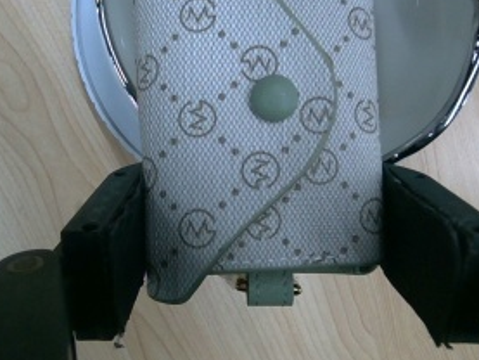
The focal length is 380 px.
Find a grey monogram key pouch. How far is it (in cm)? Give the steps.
Position in the image: (253, 104)
Endpoints: (143, 130), (378, 119)
Size in the image = sqrt((378 - 143)**2 + (130 - 119)**2) = 235 px
Physical size ~ 5.4 cm
Depth = focal length * physical size / size in the image = 380 * 5.4 / 235 = 8.7 cm
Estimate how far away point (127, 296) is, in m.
0.08
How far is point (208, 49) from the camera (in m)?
0.08
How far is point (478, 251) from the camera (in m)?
0.07
